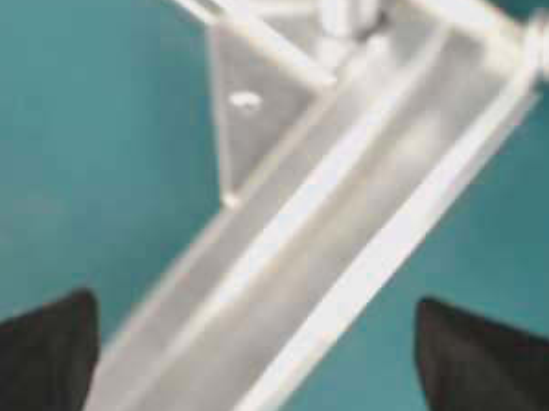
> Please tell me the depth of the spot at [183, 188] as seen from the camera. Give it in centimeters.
26.4 cm.
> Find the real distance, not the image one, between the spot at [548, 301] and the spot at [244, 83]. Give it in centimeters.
7.8 cm.
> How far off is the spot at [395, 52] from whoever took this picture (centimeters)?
23.7 cm.
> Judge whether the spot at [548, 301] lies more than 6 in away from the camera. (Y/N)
Y.
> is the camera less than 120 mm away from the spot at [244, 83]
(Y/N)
N.
